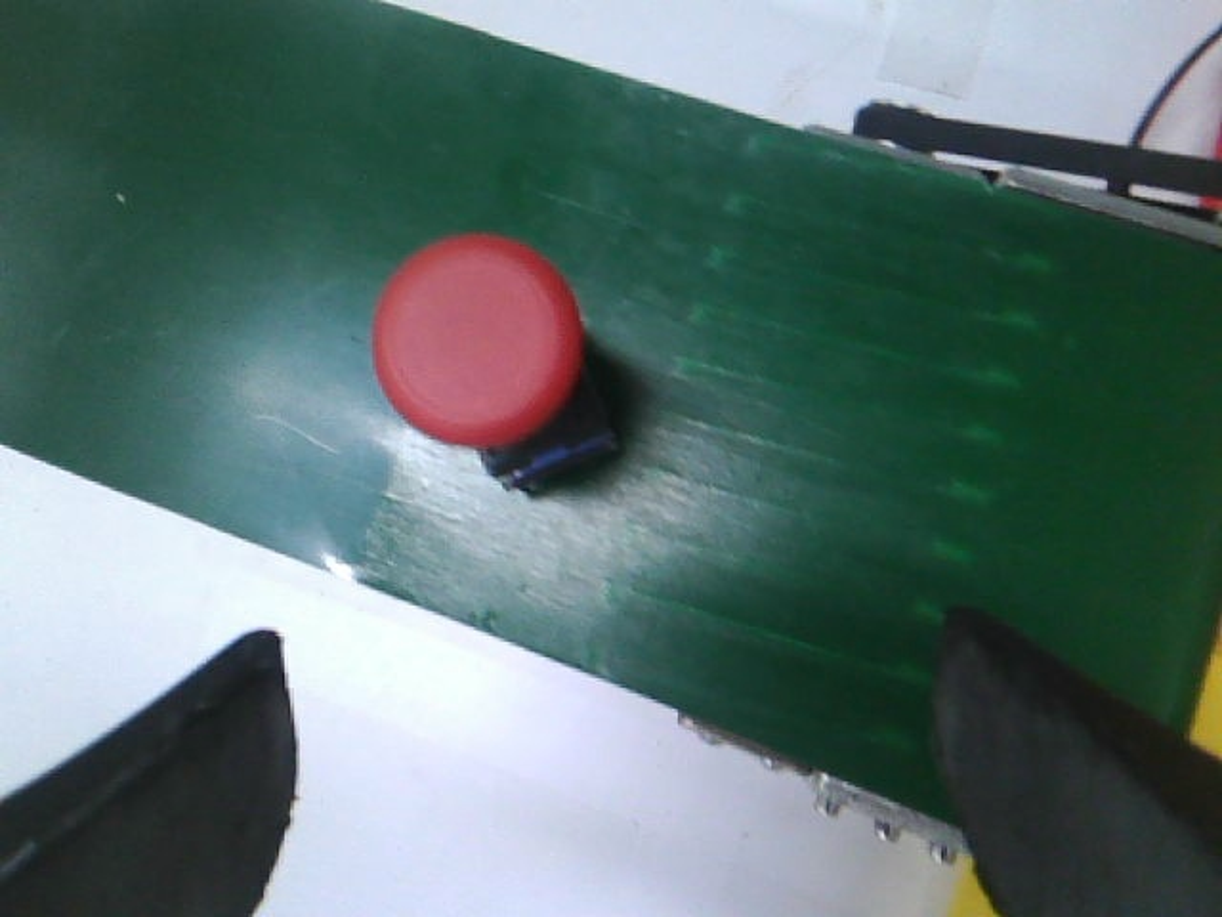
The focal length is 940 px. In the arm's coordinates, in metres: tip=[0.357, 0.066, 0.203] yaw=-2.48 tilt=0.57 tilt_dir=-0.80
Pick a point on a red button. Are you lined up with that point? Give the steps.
Red button: at (478, 323)
Where the gripper would land: (660, 667)
Offset right in the picture ≈ -0.025 m
Offset up in the picture ≈ 0.059 m
Picture right, in the arm's axes = (cos(yaw), sin(yaw)) = (cos(-2.48), sin(-2.48)) = (-0.789, -0.614)
Picture up, in the arm's axes = (-sin(yaw), cos(yaw)) = (0.614, -0.789)
Move = offset right * picture right + offset up * picture up = -0.025 * (-0.789, -0.614) + 0.059 * (0.614, -0.789) = (0.056, -0.031) m
New position = tip + move = (0.357, 0.066) + (0.056, -0.031) = (0.413, 0.035) m
Length of the move = sqrt(0.056^2 + (-0.031)^2) = 0.064 m
Lined up (within 0.02 m)? 0.064 >= 0.02, so no
